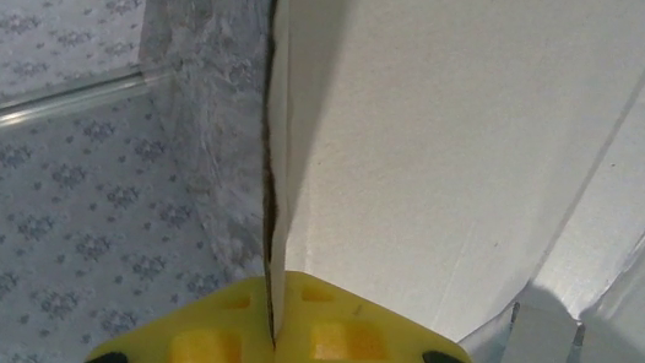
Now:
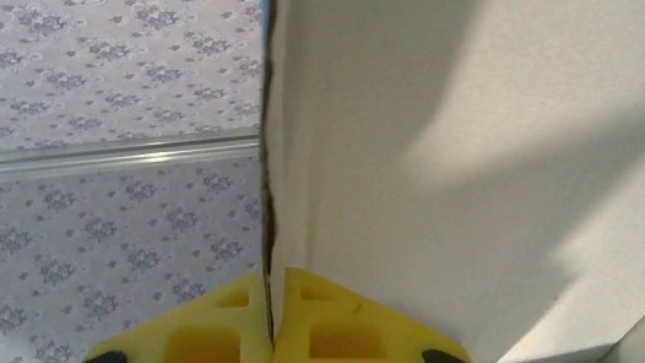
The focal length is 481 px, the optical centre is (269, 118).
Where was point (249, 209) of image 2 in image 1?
[139, 151]
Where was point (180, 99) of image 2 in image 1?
[43, 50]
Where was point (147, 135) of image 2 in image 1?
[9, 93]
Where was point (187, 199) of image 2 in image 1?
[69, 154]
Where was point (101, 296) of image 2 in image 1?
out of view
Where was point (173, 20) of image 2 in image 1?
out of view
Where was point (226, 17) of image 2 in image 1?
out of view
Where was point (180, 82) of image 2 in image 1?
[40, 31]
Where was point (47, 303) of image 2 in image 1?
out of view
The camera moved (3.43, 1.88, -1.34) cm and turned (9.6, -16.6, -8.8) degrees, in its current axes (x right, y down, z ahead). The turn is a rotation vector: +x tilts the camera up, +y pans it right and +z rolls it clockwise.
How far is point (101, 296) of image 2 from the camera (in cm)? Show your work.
Match in image 1: out of view, so can't triangulate
Estimated depth ~ 71.6 cm
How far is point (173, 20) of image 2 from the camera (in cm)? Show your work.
Match in image 1: out of view, so can't triangulate
Estimated depth ~ 58.0 cm
